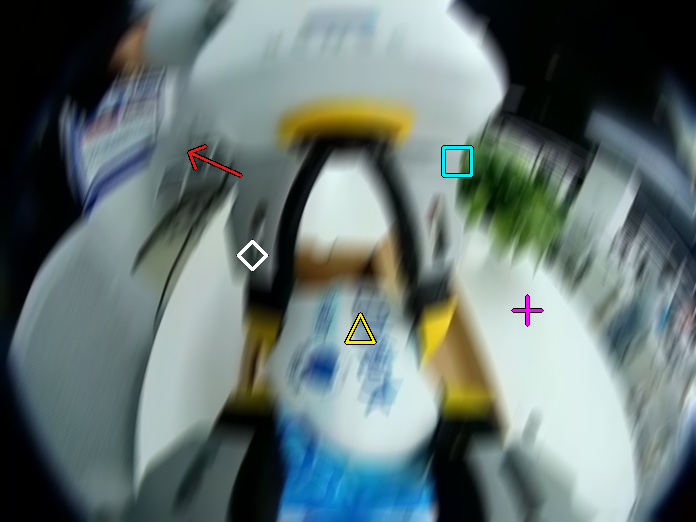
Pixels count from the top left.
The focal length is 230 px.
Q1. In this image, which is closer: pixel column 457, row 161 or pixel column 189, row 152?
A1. pixel column 457, row 161

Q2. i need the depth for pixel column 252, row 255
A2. 4 inches

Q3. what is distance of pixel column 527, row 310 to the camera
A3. 18 inches

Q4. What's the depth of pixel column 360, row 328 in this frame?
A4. 4 inches

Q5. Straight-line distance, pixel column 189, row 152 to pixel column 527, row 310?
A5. 98 inches

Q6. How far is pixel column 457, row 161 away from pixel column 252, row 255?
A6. 4 inches

